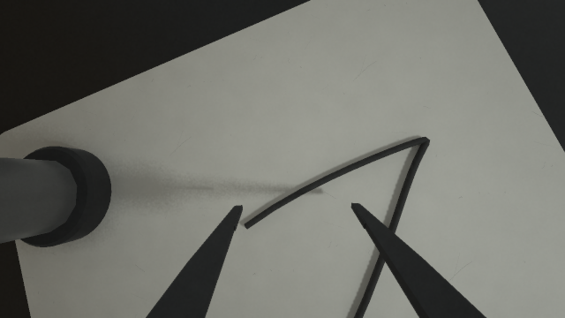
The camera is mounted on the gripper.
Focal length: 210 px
**Point 370,56 - right of the hand or not? Write 1 for yes and 0 for no.**
1

**wrist view, how much up or down to line the jaws with point 526,212 (millimetres)? Roughly is fine.**
9 mm down.

**left or right of the gripper, point 86,60?**
Left.

**Sideways, where's point 526,212 compared to the fingertips (millimetres)? Roughly is fine.**
185 mm to the right.

**Please estimate how far point 86,60 lies ahead of the gripper tips along its pointing axis. Answer in millimetres. Roughly is fine.**
99 mm.

**Along the approach vector, what's the offset from the TCP to point 370,56 (millimetres)? Roughly is fine.**
69 mm.

